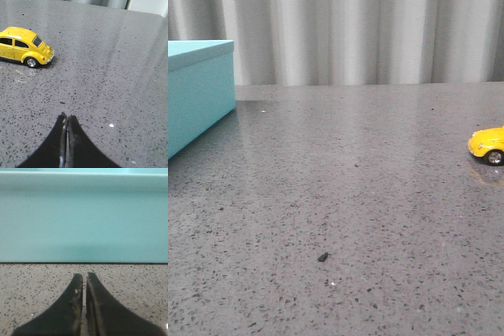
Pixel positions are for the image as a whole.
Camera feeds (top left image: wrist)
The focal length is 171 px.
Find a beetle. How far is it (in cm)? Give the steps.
Pixel: (14, 46)
Endpoints: (11, 59), (18, 27)
Size in the image = √((18 - 11)² + (59 - 27)²) = 33 px
Physical size ≈ 4.7 cm
Depth = focal length × physical size / size in the image = 171 × 4.7 / 33 = 24.4 cm
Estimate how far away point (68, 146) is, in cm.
12.0
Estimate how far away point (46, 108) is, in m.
0.184
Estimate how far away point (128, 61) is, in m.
0.295
